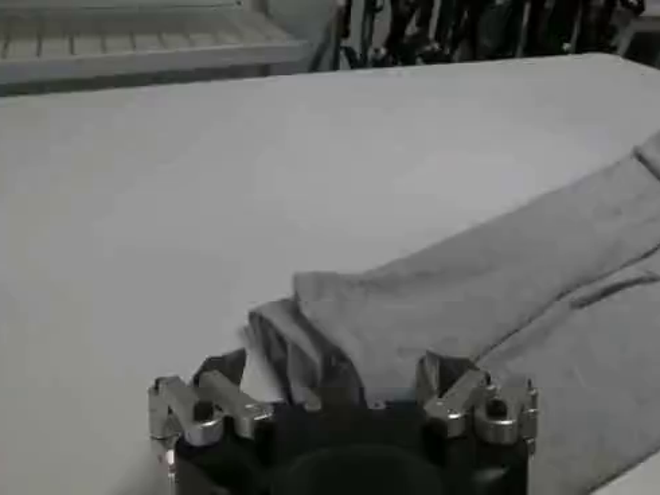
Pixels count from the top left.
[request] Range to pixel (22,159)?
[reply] ~39.7 centimetres
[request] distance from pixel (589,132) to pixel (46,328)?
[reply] ~59.8 centimetres
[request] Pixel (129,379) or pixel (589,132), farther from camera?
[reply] pixel (589,132)
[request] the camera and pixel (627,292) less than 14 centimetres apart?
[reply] no
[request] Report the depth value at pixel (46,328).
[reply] ~25.0 centimetres
